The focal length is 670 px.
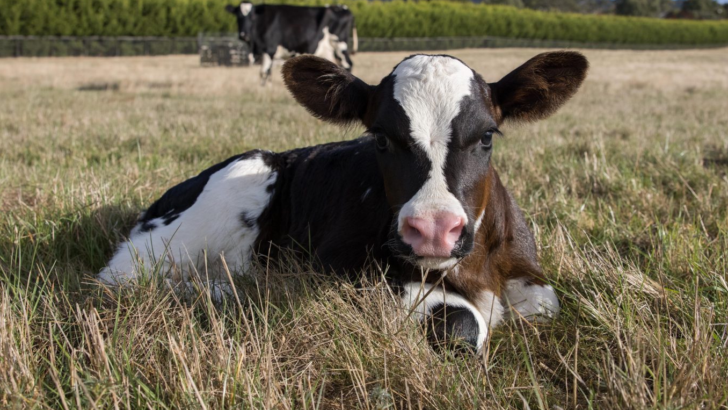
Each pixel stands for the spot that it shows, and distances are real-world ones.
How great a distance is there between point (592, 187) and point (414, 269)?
241cm

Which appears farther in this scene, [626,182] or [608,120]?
[608,120]

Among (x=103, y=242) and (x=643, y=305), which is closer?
(x=643, y=305)

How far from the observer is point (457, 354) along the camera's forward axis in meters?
2.40

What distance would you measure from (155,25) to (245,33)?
69.1 ft

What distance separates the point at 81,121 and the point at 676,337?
757 cm

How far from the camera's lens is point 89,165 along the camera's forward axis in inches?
221

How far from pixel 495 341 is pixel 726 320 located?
2.60ft

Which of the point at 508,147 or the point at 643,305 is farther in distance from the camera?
the point at 508,147

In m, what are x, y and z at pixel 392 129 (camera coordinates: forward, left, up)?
(2.67, -0.11, 0.30)

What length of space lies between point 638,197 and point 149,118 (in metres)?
6.65

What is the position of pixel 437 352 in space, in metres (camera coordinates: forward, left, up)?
(2.44, -0.27, -0.53)

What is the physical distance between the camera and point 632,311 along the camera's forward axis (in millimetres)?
2363

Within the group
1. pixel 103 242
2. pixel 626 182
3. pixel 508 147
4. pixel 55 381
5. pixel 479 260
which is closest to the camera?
pixel 55 381

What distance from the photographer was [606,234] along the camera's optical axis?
3.52 metres

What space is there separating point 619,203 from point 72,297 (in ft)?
10.4

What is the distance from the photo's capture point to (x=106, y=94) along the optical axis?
40.9 ft

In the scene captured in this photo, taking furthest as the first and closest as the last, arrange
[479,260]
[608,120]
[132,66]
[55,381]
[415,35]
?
[415,35]
[132,66]
[608,120]
[479,260]
[55,381]

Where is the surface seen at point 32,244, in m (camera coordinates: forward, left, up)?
(3.32, 1.66, -0.20)

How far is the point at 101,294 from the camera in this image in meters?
2.74

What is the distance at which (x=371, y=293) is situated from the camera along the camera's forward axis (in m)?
2.53

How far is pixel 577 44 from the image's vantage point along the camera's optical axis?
5897cm

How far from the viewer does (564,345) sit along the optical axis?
241cm
